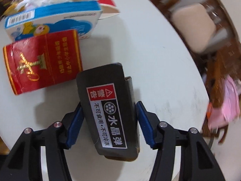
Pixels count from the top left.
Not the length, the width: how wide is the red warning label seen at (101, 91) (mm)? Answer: 13
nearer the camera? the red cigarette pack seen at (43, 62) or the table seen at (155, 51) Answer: red cigarette pack
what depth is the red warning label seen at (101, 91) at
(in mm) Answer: 91
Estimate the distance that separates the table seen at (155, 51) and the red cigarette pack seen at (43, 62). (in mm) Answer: 203
